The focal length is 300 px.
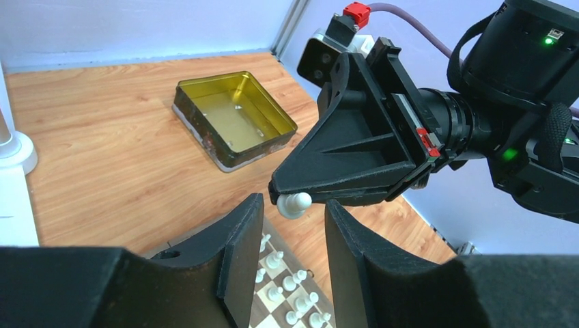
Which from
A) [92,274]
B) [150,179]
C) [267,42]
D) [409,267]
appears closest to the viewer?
[92,274]

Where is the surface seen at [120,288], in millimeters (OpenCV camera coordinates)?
(-21, 14, 35)

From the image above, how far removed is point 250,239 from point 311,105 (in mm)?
670

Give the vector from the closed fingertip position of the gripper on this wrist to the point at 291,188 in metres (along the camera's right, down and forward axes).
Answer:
(-0.001, -0.007, 0.002)

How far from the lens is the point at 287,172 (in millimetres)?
156

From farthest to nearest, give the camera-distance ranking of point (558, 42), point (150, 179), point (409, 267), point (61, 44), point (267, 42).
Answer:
point (267, 42), point (61, 44), point (150, 179), point (558, 42), point (409, 267)

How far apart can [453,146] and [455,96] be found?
0.132ft

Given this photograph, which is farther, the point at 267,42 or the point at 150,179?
the point at 267,42

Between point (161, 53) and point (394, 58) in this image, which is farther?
point (161, 53)

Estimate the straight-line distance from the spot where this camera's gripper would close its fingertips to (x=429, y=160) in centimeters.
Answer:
8.2

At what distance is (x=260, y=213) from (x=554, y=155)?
0.685 feet

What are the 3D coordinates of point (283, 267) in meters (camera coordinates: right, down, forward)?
(-0.015, 0.143, 0.417)

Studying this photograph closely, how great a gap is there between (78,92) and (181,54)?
0.797 ft

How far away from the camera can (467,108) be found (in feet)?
0.717

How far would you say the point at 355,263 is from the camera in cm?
7.1

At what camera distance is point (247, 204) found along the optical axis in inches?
5.00

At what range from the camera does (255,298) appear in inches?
14.58

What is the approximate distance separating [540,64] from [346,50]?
0.432 feet

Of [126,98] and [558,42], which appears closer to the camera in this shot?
[558,42]

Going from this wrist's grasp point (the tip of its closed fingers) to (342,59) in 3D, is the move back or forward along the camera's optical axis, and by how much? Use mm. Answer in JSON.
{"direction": "forward", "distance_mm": 57}

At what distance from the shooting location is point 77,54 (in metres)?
0.495

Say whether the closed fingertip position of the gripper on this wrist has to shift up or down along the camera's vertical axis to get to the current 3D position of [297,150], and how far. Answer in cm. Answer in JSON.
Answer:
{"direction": "up", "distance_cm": 2.7}

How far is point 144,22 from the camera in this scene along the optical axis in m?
0.533

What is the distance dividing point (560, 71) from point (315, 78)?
0.575 feet

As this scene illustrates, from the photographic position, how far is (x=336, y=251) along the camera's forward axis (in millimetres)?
101

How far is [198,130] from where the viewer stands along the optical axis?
19.71 inches

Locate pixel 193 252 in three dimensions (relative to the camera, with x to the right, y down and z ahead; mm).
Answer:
(-26, 22, 77)
